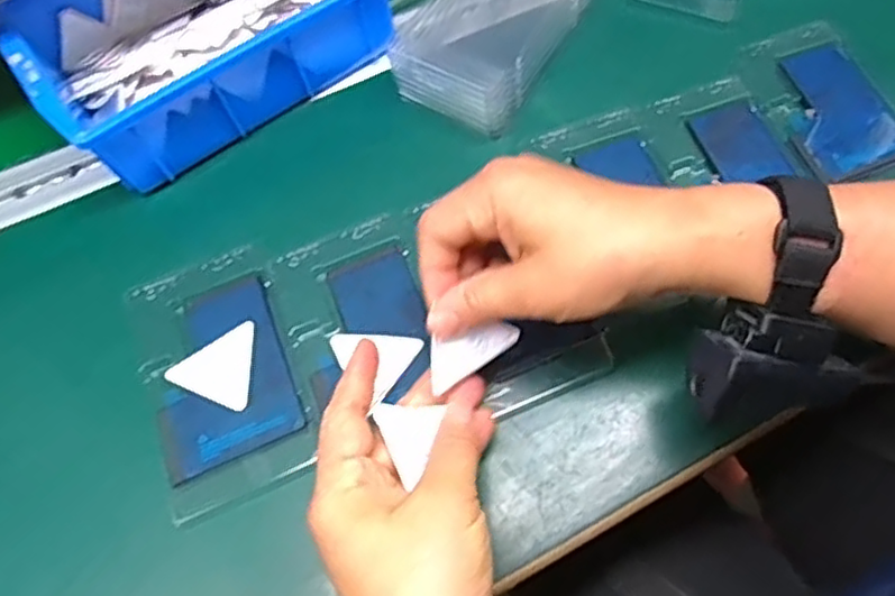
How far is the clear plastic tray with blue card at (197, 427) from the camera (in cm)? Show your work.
Edges: (172, 272), (255, 495)
Actual size ≈ 12.1 cm
Apparent size = √((255 − 172)² + (495 − 272)²) = 238 px
Focal length ≈ 730 px
Depth = focal length × actual size / apparent size = 730 × 12.1 / 238 = 37.1 cm
